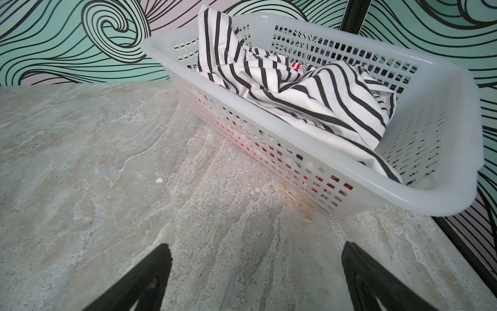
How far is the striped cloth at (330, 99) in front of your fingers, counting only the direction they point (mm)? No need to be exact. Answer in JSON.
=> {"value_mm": 145}
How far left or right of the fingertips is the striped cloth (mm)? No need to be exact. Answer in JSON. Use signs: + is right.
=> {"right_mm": 90}
